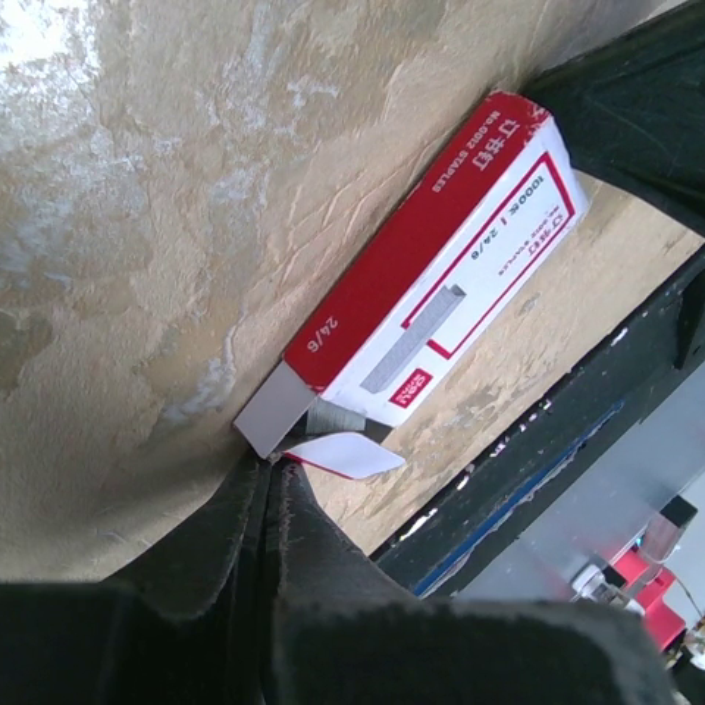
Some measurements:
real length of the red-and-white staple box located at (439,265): 7 cm
